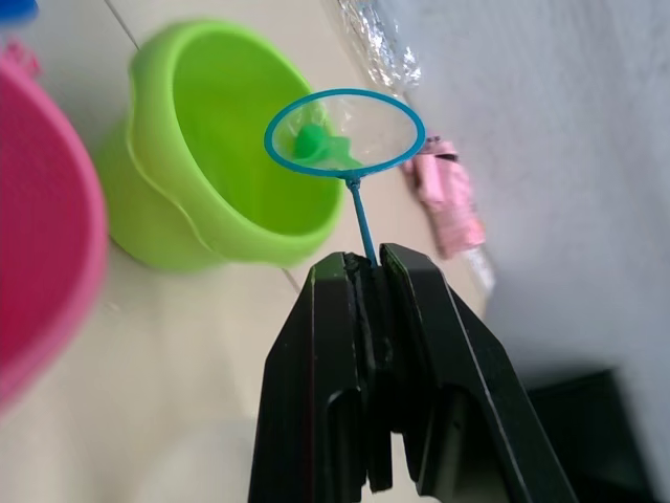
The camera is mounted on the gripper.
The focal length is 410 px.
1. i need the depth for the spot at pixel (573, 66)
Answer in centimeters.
The spot at pixel (573, 66) has a depth from the camera of 53.7 centimeters.
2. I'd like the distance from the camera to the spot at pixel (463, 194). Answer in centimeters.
The distance from the camera to the spot at pixel (463, 194) is 57.2 centimeters.
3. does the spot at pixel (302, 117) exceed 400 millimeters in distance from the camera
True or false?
false
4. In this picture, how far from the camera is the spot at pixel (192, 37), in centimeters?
The camera sees the spot at pixel (192, 37) at a depth of 17.2 centimeters.
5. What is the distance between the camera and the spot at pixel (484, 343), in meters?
Relative to the camera, the spot at pixel (484, 343) sits at a depth of 0.063 meters.
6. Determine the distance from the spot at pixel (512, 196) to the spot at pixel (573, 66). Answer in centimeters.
In the real scene, the spot at pixel (512, 196) and the spot at pixel (573, 66) are separated by 20.3 centimeters, point to point.
